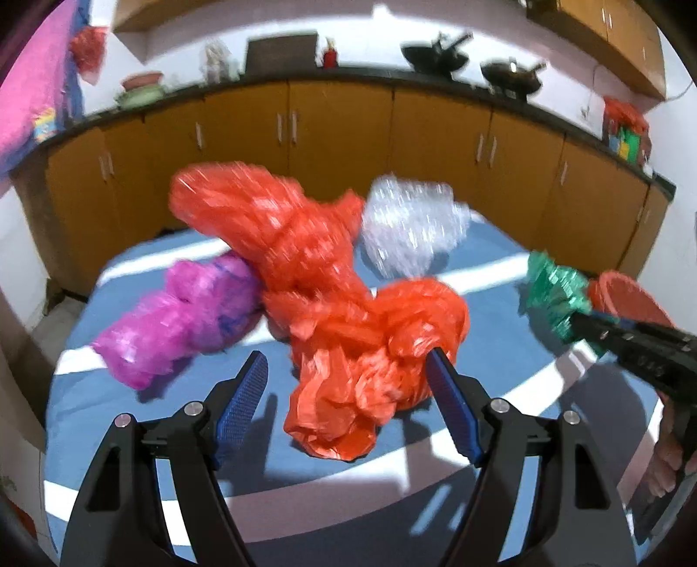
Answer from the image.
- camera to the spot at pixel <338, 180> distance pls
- About 1004 millimetres.
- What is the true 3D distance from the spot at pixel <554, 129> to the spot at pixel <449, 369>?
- Looks like 1221 millimetres.
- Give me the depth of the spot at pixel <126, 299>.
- Around 202 millimetres.
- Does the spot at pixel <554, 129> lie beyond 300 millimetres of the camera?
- Yes
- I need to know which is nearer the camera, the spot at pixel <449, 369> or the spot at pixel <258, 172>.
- The spot at pixel <449, 369>, it seems.
